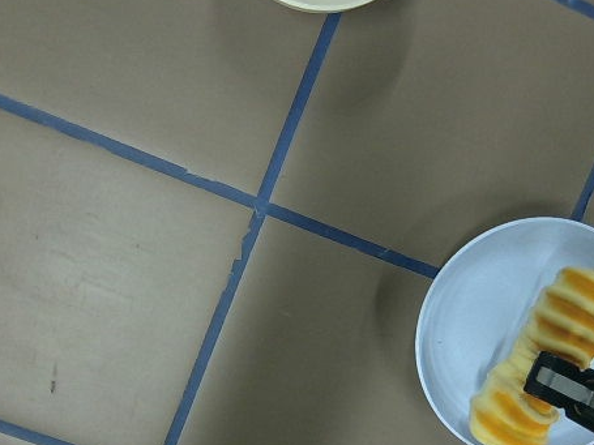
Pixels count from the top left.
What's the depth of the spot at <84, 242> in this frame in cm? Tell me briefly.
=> Looks like 47.4 centimetres.
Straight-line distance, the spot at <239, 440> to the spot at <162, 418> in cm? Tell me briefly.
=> 6.5 centimetres or so.
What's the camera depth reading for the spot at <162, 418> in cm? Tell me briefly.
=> Depth: 48.7 centimetres.
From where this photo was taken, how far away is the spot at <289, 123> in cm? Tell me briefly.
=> Depth: 47.6 centimetres.
